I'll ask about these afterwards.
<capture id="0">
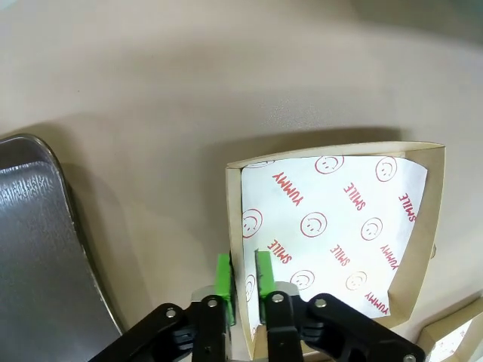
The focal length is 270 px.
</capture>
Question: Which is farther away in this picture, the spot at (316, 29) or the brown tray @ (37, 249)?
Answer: The brown tray @ (37, 249)

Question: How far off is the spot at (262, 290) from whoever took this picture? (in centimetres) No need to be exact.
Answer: 11 cm

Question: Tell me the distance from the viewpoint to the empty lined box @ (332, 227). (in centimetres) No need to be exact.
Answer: 17 cm

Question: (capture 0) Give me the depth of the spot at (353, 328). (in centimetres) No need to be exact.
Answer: 8 cm

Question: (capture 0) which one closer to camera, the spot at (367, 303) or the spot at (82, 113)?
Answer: The spot at (82, 113)

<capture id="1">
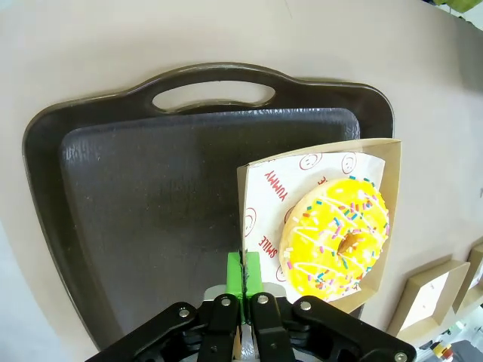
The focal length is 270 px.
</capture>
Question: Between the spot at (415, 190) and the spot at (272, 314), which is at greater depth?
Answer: The spot at (415, 190)

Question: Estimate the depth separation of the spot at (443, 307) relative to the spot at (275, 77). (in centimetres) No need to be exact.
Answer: 18 cm

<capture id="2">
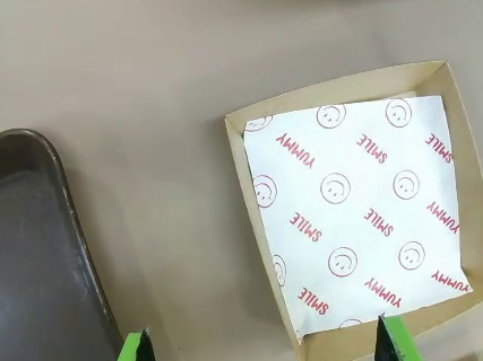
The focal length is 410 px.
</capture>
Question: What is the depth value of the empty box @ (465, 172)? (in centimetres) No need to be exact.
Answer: 22 cm

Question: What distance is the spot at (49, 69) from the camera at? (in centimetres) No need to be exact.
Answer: 22 cm

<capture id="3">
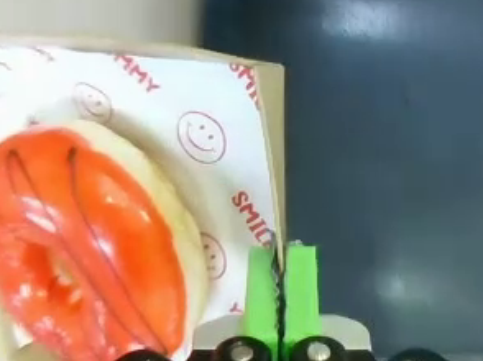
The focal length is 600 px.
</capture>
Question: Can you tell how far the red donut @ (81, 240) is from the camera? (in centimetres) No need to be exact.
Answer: 17 cm

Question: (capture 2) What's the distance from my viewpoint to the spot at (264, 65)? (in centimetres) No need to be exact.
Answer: 23 cm

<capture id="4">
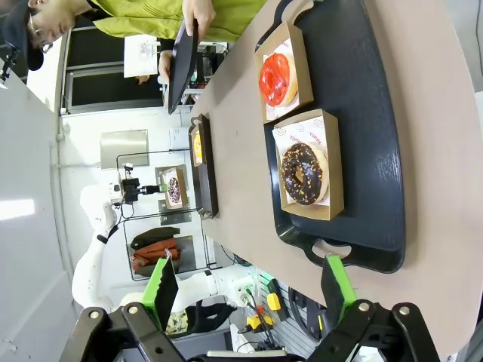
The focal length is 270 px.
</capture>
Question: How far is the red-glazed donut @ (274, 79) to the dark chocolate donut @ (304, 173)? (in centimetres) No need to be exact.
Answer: 17 cm

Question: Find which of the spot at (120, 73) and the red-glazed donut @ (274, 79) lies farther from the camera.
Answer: The spot at (120, 73)

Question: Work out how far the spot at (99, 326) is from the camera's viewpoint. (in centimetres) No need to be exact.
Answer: 8 cm

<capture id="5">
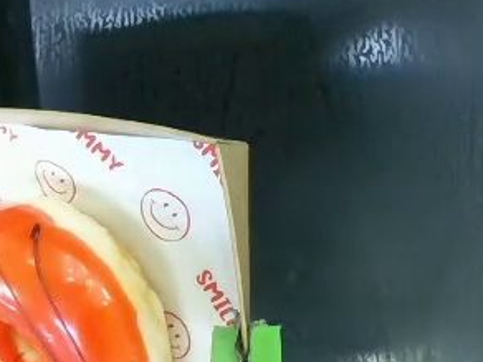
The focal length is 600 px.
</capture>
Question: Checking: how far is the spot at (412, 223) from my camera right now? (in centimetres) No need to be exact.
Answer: 29 cm

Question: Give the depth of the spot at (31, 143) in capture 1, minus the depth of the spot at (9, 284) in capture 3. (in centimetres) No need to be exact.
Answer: -5 cm

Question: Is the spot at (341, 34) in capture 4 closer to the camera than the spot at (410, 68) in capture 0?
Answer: No

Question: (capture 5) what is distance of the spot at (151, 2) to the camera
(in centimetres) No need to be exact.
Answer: 26 cm

